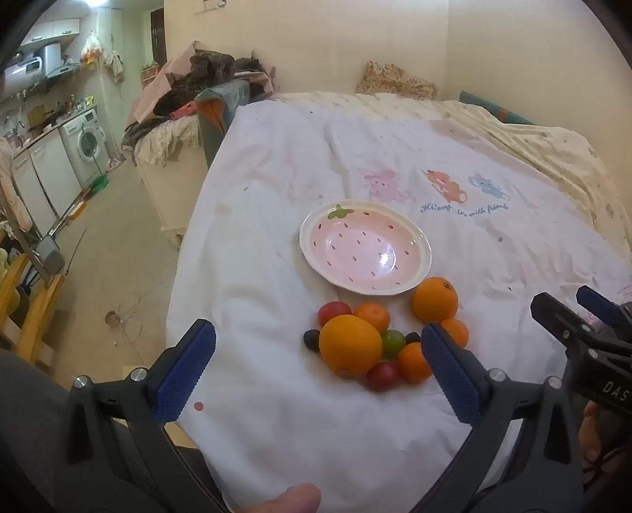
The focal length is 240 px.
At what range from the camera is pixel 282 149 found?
575 millimetres

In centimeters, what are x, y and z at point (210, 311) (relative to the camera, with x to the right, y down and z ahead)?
(-13.0, 7.1, 26.8)

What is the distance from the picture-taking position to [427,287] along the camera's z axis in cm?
27.2

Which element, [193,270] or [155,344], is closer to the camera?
[193,270]

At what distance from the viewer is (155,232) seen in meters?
1.098

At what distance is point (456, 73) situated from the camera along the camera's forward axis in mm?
1272

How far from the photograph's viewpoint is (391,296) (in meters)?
0.304

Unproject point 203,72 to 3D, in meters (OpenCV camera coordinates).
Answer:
(-0.409, -0.648, 0.622)

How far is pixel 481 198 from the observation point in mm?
486

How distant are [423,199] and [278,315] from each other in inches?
14.74

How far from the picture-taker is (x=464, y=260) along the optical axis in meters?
0.348

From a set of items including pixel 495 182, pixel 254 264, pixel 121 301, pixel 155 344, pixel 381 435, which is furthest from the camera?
pixel 121 301

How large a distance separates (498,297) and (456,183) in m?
0.355

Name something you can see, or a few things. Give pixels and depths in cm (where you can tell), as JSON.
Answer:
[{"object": "washing machine", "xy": [89, 142]}, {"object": "tiled floor", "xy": [111, 245], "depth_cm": 104.9}, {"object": "green fruit", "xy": [393, 343], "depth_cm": 24.0}, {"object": "pillow", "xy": [395, 81], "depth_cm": 137.3}, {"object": "sofa", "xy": [205, 79], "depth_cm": 64.7}, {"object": "white bedsheet", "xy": [277, 221], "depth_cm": 38.3}]

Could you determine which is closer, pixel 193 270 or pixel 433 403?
pixel 433 403

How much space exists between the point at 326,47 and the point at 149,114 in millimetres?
1274

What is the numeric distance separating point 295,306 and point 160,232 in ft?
3.854

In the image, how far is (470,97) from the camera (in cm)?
115.8
